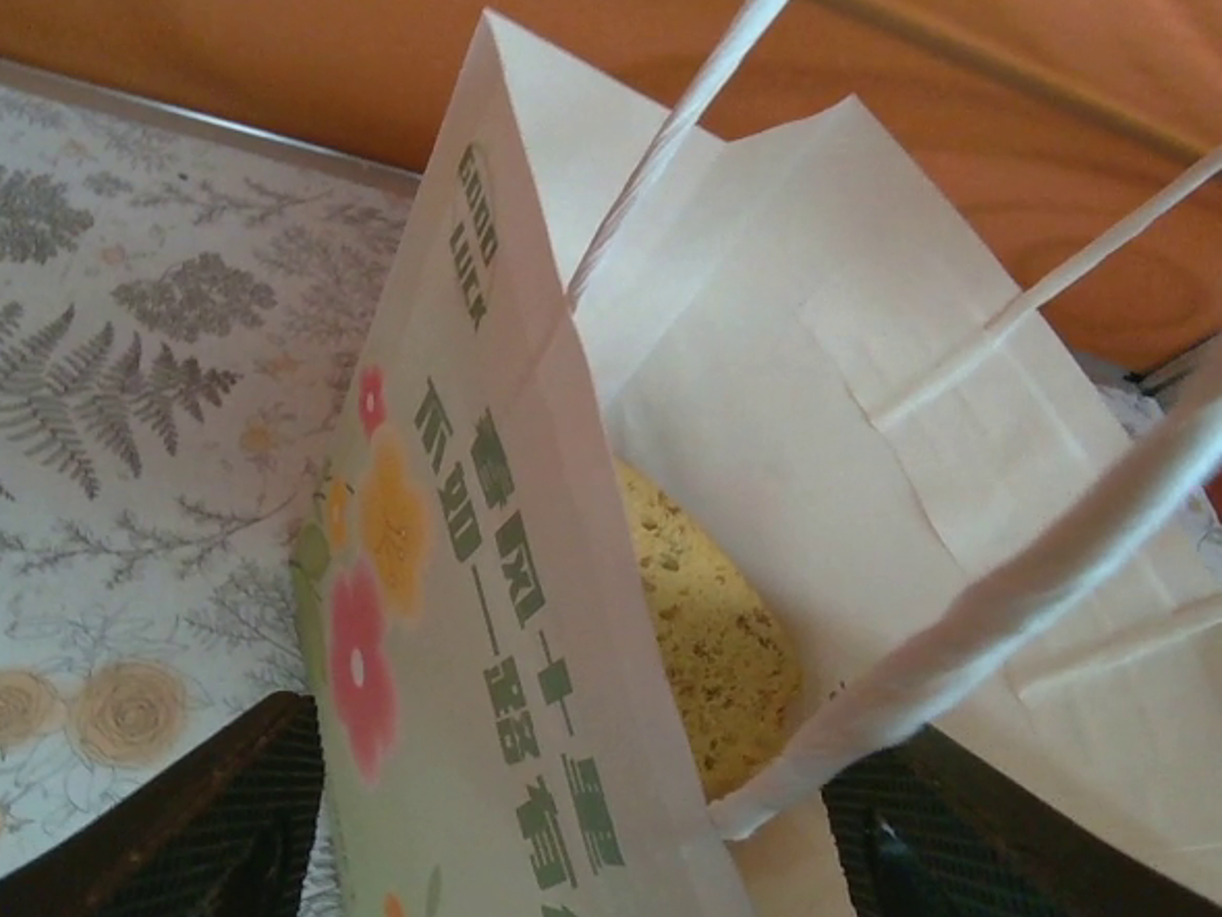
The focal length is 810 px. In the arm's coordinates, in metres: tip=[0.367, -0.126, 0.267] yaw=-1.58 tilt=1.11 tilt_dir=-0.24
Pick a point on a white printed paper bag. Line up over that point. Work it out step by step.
White printed paper bag: at (795, 276)
Where the gripper would land: (280, 905)
Error right in the picture ≈ 0.083 m
Error up in the picture ≈ 0.140 m
Picture right, in the arm's axes = (cos(yaw), sin(yaw)) = (cos(-1.58), sin(-1.58)) = (-0.009, -1.000)
Picture up, in the arm's axes = (-sin(yaw), cos(yaw)) = (1.000, -0.009)
Move = error right · picture right + error up · picture up = 0.083 · (-0.009, -1.000) + 0.140 · (1.000, -0.009) = (0.139, -0.084) m
Target = tip + move = (0.367, -0.126) + (0.139, -0.084) = (0.506, -0.210) m
Distance to move = √(0.139² + (-0.084)²) = 0.162 m
Lined up already (within 0.02 m)? 0.162 ≥ 0.02, so no
